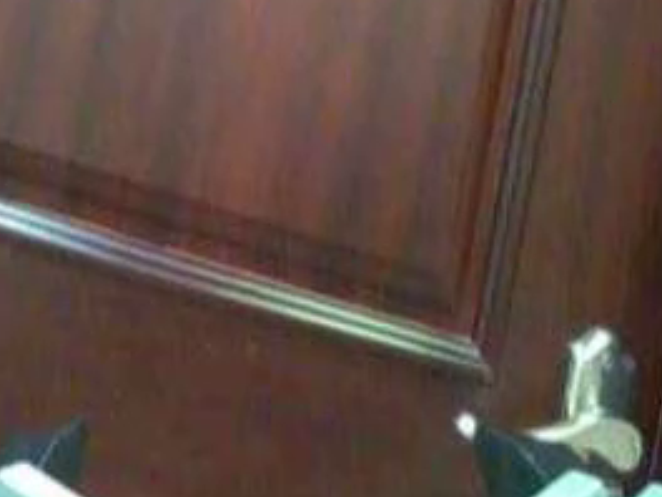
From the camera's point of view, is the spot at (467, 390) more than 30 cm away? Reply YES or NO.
YES.

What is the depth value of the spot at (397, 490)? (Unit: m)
Approximately 0.528 m.

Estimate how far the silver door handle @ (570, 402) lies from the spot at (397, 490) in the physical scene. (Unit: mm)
Approximately 116 mm.

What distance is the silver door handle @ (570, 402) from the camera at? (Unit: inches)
Approximately 21.1 in.

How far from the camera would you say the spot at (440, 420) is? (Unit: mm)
Approximately 530 mm.

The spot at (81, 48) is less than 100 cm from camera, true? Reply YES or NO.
YES.

